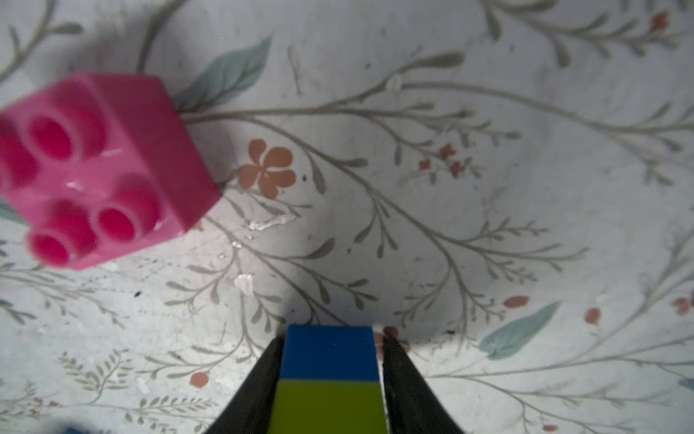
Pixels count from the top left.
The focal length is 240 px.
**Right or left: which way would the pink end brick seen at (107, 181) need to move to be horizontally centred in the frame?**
right

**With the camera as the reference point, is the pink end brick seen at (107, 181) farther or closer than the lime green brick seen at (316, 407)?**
closer

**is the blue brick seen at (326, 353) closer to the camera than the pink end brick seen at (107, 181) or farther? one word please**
farther

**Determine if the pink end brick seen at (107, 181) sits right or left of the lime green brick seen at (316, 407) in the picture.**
left

